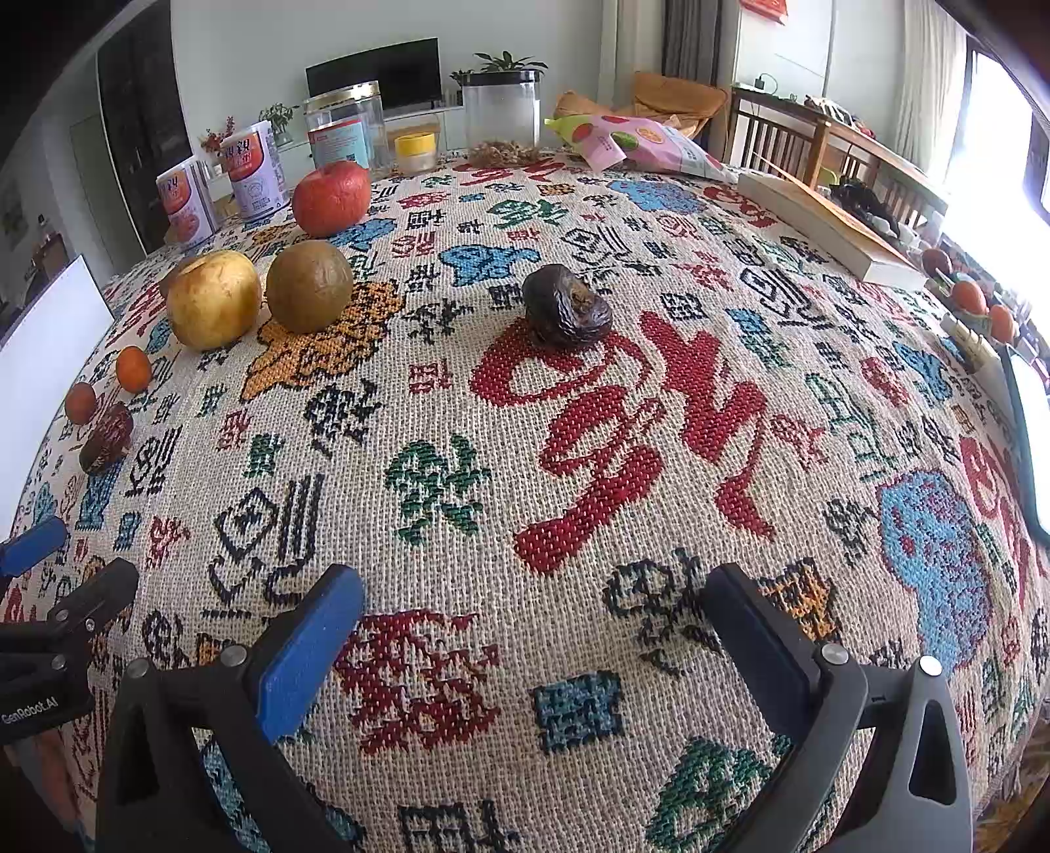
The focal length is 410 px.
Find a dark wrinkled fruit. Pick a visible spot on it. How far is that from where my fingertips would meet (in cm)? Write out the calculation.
Where the fingertips would meet: at (533, 562), depth ≈ 12.9 cm
Dark wrinkled fruit: at (567, 315), depth ≈ 14.8 cm
Ahead = object depth − fingertip depth = 14.8 − 12.9 = 1.9 cm
Right of the fingertips ≈ 1.3 cm
Down from the fingertips ≈ -8.8 cm
Distance = √(ahead² + right² + down²) = √(1.9² + 1.3² + (-8.8)²) = 9.1 cm
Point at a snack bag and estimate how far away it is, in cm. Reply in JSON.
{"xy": [636, 148], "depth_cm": 31.6}
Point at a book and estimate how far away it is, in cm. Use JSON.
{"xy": [834, 226], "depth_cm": 24.1}
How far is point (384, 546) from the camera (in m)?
0.12
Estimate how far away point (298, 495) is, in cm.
12.5
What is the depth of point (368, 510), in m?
0.12
